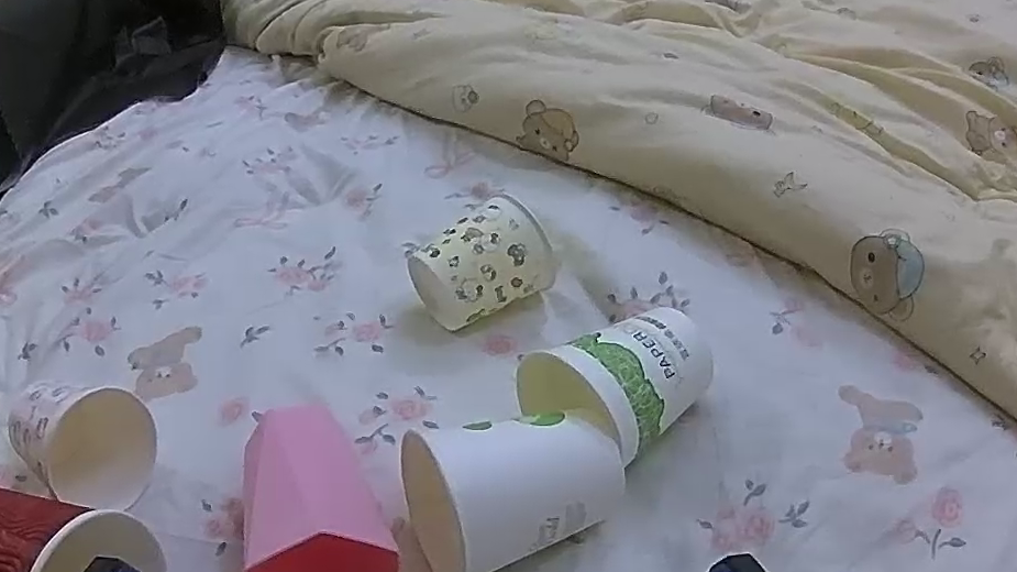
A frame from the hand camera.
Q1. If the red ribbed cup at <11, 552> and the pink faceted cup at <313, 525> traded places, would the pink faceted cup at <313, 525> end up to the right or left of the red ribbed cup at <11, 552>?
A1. Left

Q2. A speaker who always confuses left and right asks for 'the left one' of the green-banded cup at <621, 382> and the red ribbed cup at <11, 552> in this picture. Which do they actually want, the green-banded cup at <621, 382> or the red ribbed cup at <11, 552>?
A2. The green-banded cup

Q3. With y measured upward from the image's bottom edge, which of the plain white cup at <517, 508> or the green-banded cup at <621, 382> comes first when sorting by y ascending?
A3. The plain white cup

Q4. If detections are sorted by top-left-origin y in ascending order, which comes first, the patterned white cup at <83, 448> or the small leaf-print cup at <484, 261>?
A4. The small leaf-print cup

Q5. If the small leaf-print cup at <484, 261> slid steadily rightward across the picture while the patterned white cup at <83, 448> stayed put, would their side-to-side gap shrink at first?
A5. No

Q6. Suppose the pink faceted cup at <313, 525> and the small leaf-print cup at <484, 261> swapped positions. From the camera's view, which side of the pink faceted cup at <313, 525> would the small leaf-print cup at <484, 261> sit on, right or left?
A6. Left

